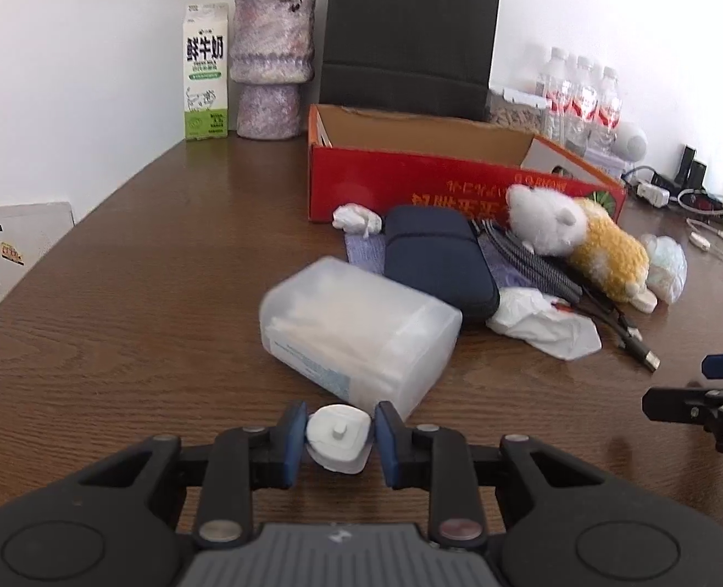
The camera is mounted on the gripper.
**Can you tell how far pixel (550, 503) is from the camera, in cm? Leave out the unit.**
6

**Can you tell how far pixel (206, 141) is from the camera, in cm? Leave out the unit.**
59

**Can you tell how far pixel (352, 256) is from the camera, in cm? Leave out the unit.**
30

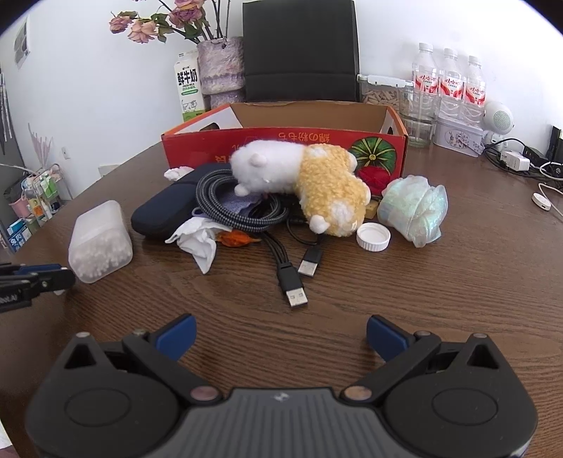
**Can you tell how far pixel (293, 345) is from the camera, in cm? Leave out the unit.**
16

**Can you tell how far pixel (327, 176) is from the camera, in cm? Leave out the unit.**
21

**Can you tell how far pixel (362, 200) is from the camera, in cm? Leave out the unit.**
20

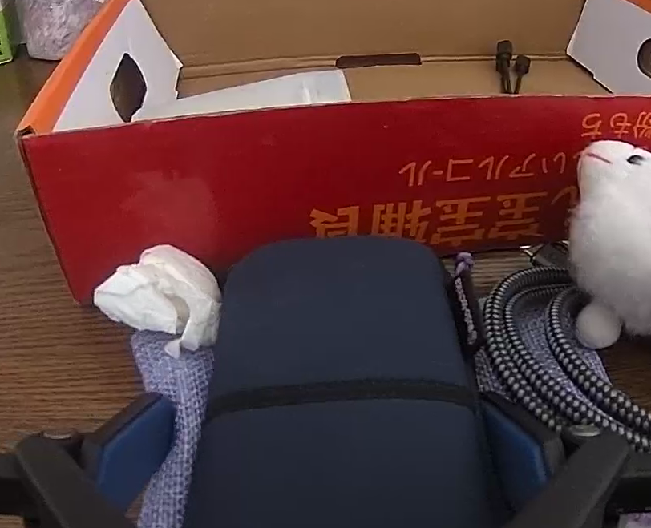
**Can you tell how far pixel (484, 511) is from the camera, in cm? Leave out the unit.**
11

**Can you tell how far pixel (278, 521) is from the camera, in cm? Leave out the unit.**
11

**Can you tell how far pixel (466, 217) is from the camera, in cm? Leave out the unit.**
20

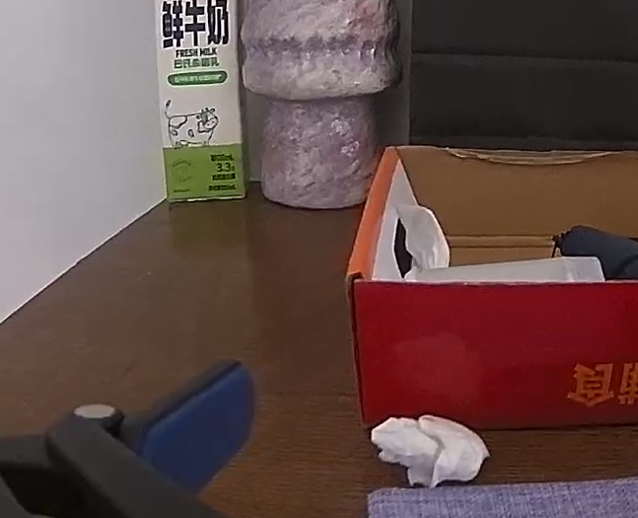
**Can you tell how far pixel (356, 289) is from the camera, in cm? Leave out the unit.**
28

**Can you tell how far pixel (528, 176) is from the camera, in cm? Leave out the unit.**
48

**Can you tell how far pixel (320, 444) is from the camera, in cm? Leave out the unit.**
31

